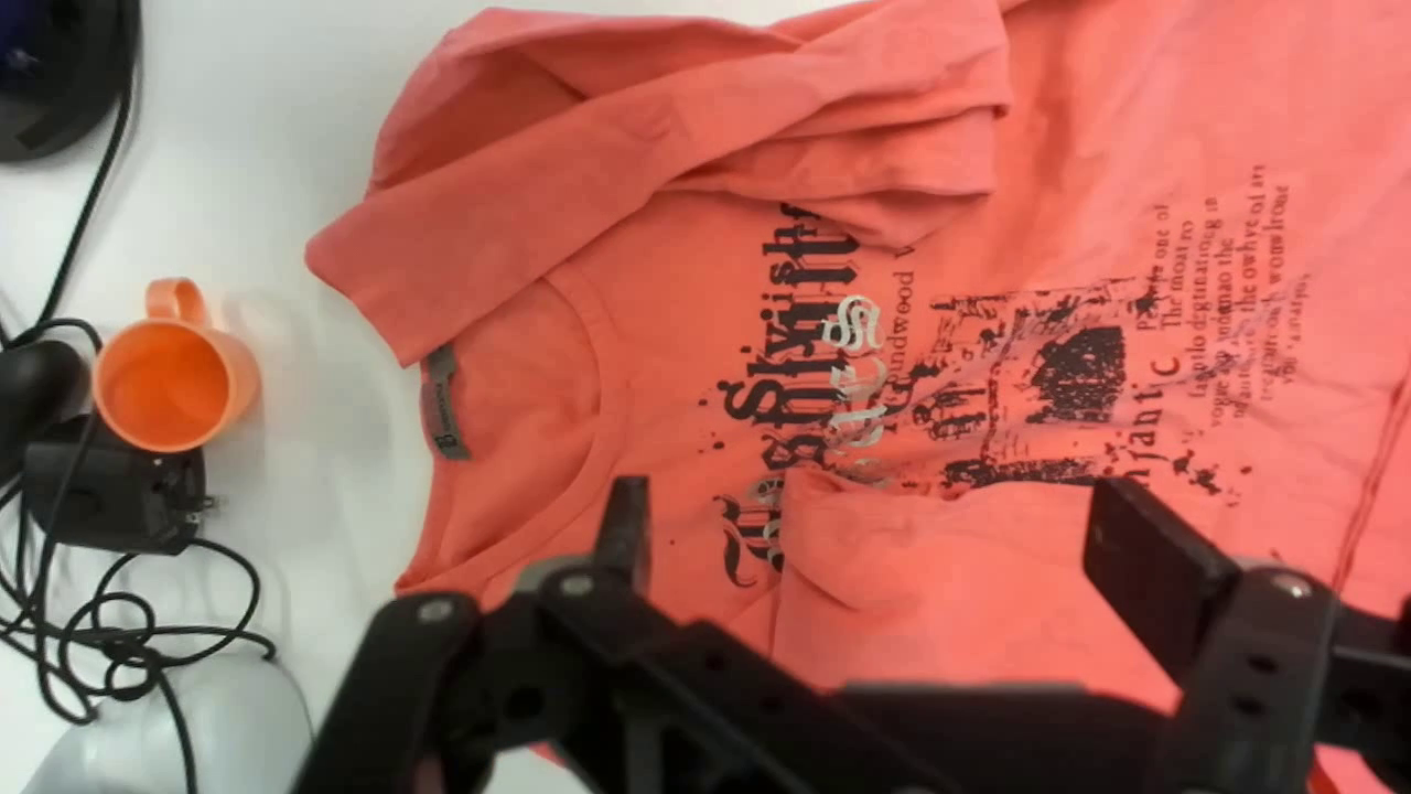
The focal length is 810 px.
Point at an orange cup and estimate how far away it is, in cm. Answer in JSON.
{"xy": [172, 379], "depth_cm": 39.0}
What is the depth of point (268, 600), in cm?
42.8
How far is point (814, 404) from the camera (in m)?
0.36
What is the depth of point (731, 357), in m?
0.36
